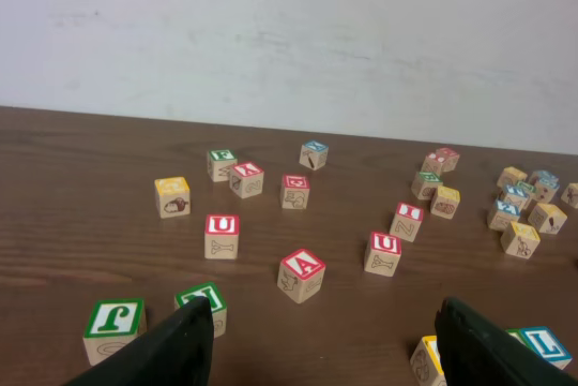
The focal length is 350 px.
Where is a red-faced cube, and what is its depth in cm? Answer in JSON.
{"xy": [382, 253], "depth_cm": 33.8}
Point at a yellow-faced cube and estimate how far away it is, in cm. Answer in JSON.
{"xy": [173, 204], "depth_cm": 36.2}
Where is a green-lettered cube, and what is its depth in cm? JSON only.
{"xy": [117, 326], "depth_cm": 22.4}
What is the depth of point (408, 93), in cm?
64.1
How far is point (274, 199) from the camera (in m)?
0.431
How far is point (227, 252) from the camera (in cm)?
32.7
